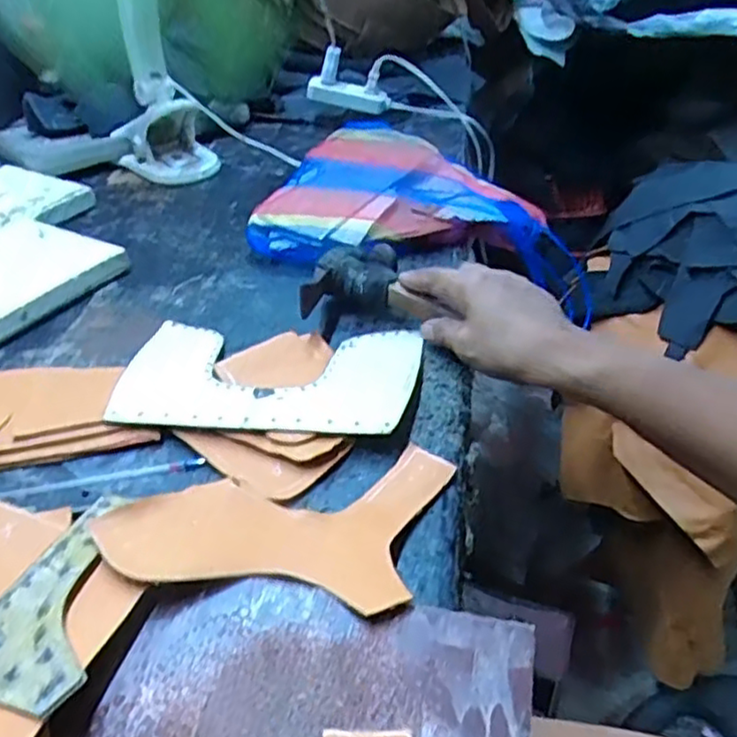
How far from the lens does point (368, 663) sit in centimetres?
29.8

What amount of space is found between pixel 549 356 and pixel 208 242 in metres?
0.379

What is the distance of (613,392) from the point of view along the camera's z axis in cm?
40.1

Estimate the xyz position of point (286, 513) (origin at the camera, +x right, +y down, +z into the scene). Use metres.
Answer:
(-0.044, 0.079, 0.381)

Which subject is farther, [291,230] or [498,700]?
[291,230]

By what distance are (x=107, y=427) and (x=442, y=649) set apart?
25.7 cm

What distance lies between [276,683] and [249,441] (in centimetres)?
16.6

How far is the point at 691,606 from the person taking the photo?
993 mm

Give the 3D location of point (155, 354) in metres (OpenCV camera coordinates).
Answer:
(-0.154, -0.010, 0.508)

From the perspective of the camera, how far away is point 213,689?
0.293 metres

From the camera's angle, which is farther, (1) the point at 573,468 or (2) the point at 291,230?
(1) the point at 573,468

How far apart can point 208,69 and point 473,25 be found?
1.761ft

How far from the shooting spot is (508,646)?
0.300 m

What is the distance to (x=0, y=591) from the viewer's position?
1.063 feet

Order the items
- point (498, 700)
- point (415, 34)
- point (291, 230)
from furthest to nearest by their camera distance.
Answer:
point (415, 34), point (291, 230), point (498, 700)

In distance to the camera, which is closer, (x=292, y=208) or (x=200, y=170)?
(x=292, y=208)

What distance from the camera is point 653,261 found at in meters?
0.901

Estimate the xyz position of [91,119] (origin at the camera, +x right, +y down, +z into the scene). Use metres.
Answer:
(-0.383, -0.344, 0.970)

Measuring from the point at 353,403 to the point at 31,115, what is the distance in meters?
0.651

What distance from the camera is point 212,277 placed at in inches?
23.93

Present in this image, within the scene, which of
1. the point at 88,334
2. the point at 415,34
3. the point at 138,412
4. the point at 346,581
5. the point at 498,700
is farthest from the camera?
the point at 415,34

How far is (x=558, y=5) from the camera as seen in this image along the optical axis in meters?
1.211

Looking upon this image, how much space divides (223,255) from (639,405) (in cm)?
39.6
